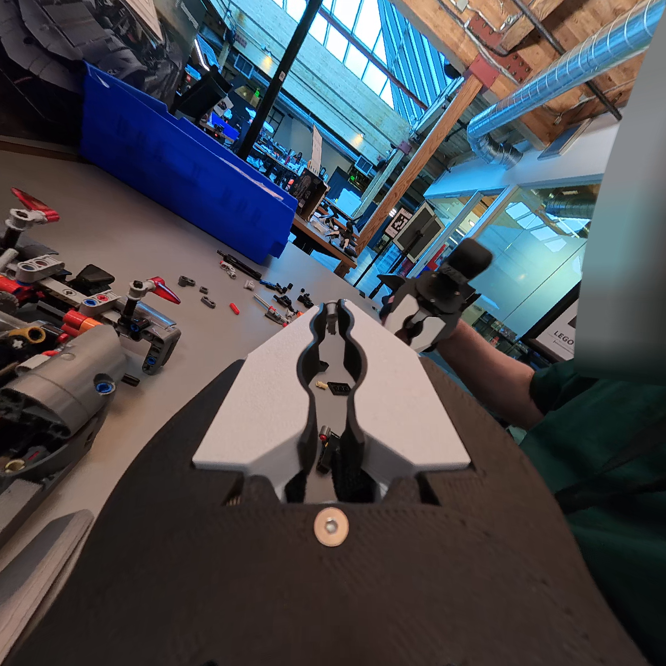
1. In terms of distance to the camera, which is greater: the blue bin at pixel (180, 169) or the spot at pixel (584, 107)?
The spot at pixel (584, 107) is farther.
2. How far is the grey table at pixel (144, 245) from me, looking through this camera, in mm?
Roughly 294 mm from the viewpoint.
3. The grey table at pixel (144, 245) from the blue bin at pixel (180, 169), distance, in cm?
approx 15.4 cm
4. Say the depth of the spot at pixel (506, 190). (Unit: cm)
Maybe 380.6 cm.
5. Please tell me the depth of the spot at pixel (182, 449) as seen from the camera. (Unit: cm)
Maybe 6.6 cm.
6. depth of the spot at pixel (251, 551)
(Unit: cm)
I'd estimate 4.6 cm.
